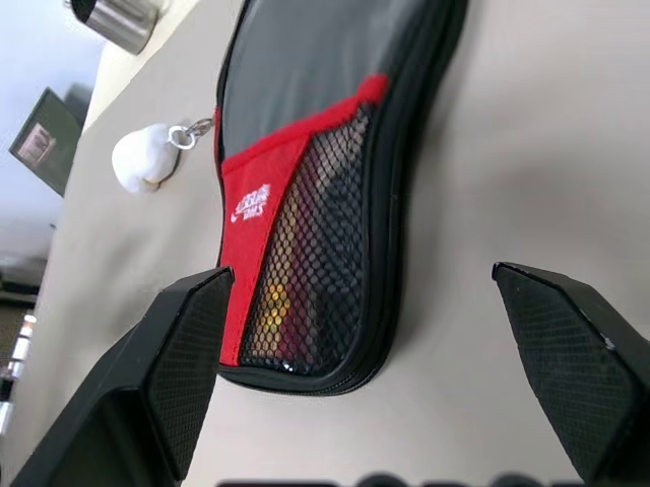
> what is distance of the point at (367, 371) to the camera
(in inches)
About 6 in.
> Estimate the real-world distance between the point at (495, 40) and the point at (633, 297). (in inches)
~4 in
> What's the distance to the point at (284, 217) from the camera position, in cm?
That's 19 cm.
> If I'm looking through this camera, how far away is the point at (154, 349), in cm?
Its depth is about 6 cm.
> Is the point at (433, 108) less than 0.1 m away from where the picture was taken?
No
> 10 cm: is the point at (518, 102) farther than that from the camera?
Yes
